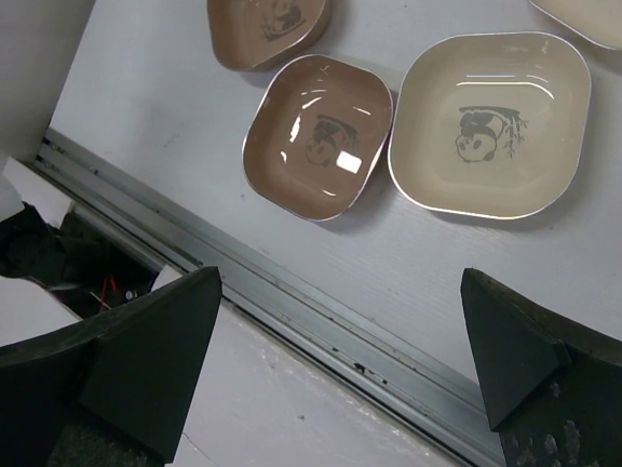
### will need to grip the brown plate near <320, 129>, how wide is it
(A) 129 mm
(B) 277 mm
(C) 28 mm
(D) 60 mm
(A) 129 mm

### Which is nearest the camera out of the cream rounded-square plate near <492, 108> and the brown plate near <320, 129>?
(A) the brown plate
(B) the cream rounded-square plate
(B) the cream rounded-square plate

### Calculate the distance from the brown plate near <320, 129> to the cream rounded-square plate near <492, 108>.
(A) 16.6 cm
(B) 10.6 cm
(A) 16.6 cm

